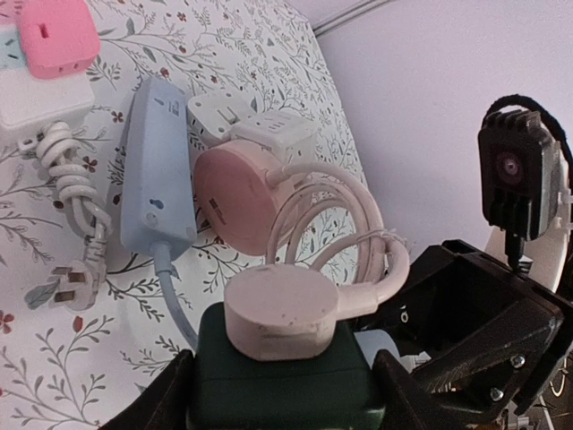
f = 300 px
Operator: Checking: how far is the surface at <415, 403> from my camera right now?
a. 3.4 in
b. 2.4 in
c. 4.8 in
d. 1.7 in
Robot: b. 2.4 in
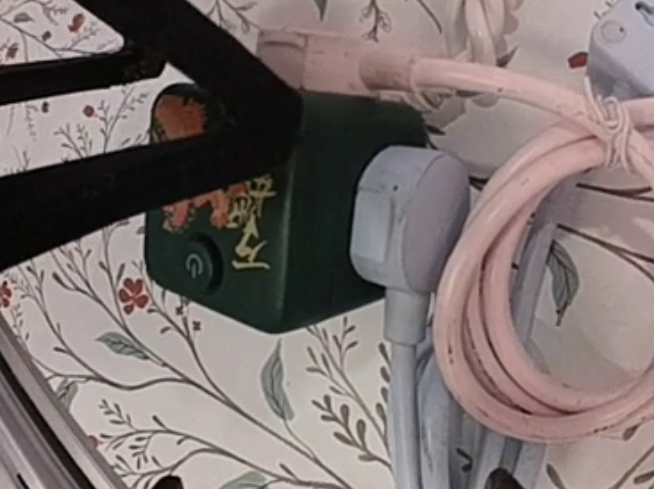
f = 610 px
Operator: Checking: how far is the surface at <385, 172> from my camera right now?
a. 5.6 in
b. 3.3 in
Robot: a. 5.6 in
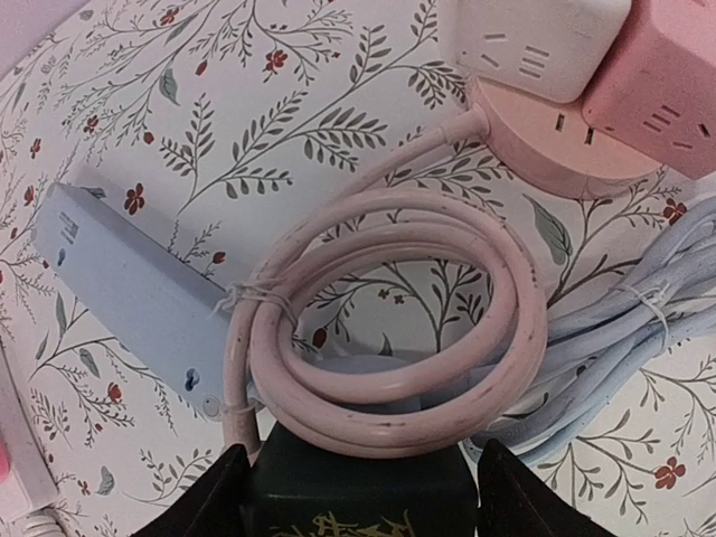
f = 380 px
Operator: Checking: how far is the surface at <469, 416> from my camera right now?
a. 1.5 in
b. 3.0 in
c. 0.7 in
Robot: b. 3.0 in
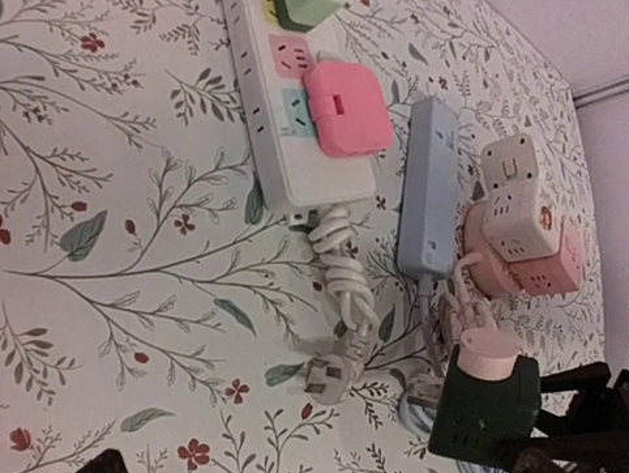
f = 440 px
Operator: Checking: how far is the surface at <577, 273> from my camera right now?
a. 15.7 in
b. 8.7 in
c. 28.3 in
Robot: a. 15.7 in
